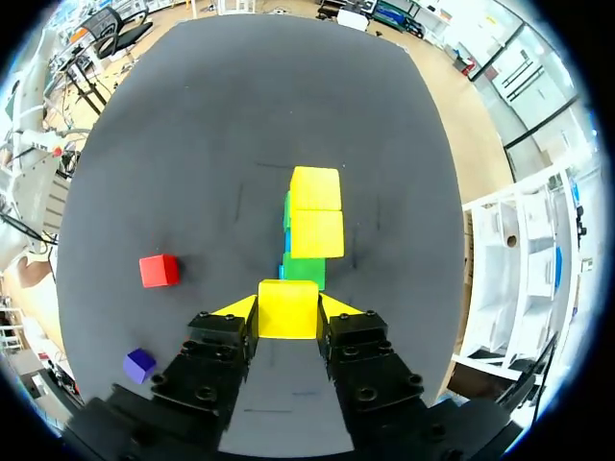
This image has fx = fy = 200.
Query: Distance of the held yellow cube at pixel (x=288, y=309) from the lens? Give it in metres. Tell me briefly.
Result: In camera coordinates, the held yellow cube at pixel (x=288, y=309) has a depth of 0.105 m.
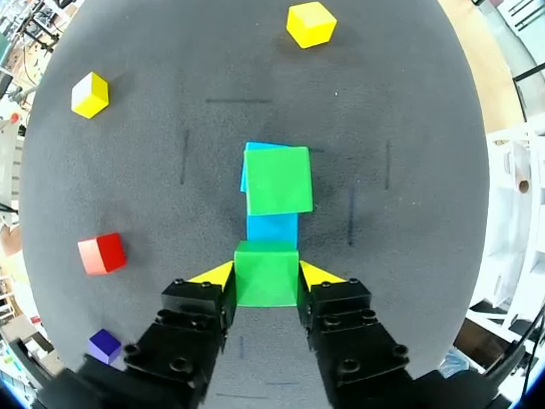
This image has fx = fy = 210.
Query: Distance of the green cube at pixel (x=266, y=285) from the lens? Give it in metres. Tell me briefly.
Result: In camera coordinates, the green cube at pixel (x=266, y=285) has a depth of 0.094 m.
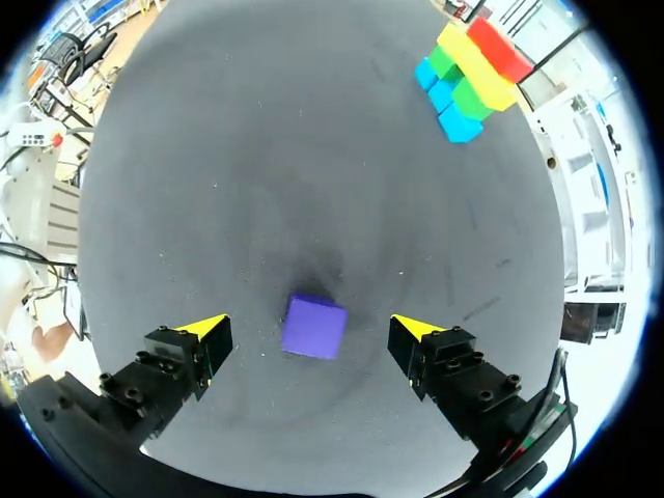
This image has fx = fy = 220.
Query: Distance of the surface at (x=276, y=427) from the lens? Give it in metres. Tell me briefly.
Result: In camera coordinates, the surface at (x=276, y=427) has a depth of 0.123 m.
